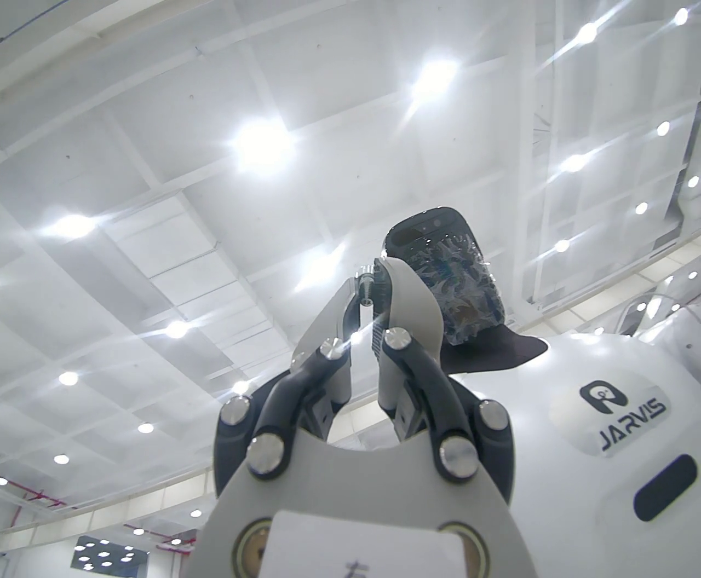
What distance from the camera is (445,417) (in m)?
0.066

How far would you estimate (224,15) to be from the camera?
286.9cm

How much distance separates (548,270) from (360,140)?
3930 millimetres

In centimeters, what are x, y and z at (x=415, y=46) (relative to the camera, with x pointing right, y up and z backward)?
(66.9, 270.7, -302.6)

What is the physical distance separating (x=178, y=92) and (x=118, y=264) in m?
2.788

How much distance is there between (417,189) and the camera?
384.0 centimetres

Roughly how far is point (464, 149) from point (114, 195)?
5.164m

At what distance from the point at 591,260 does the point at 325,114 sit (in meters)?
5.073

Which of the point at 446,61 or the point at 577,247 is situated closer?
the point at 446,61

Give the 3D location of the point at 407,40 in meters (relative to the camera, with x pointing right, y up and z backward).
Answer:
(0.568, 2.757, -3.003)

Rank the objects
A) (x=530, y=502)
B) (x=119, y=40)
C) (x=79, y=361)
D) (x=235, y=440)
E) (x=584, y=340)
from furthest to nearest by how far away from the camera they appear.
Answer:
(x=79, y=361) → (x=119, y=40) → (x=584, y=340) → (x=530, y=502) → (x=235, y=440)

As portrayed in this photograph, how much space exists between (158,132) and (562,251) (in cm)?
655.8

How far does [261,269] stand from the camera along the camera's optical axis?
4.264 m

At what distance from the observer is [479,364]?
33.4cm

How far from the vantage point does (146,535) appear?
16.090 ft

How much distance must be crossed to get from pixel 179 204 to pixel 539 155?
16.874ft

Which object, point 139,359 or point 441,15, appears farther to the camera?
point 139,359

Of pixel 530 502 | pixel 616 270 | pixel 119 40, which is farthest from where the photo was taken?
pixel 616 270

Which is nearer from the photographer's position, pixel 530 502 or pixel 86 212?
pixel 530 502

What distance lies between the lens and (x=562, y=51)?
2.915 metres

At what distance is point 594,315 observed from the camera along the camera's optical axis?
15.031ft

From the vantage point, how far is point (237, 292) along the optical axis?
4.278 metres

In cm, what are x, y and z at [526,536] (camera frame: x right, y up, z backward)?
(12.9, -20.4, -18.6)
